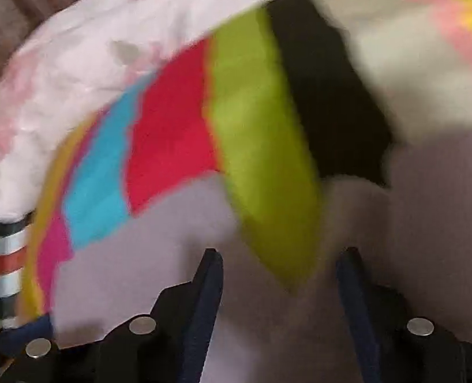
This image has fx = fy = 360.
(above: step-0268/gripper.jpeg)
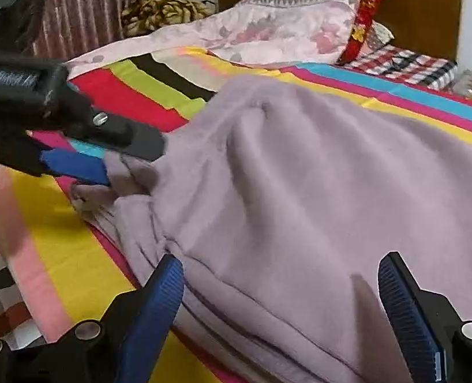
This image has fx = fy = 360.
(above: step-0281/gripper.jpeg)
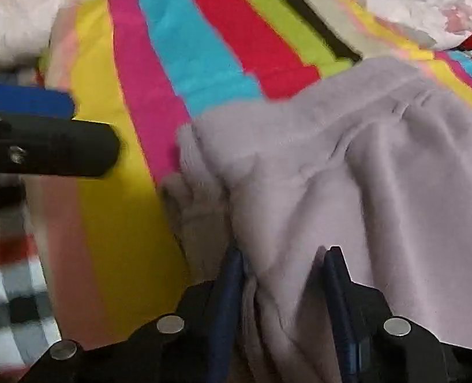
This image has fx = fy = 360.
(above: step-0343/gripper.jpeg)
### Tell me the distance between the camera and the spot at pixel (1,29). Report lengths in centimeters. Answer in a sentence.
The depth is 53.1 cm.

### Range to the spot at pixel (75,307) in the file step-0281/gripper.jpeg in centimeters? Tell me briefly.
About 20.0 cm from the camera.

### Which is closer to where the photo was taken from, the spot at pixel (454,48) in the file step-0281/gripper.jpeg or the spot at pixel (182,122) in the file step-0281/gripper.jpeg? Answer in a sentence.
The spot at pixel (182,122) in the file step-0281/gripper.jpeg is in front.

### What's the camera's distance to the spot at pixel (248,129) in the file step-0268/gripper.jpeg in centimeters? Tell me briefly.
Close to 19.9 cm.

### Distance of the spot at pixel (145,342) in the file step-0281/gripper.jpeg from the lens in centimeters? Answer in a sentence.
It's about 8.2 cm away.

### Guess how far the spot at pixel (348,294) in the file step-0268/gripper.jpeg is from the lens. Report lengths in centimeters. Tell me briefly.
Somewhere near 10.6 cm.

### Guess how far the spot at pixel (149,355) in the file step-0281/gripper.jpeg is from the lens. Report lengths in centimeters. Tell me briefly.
Roughly 8.3 cm.

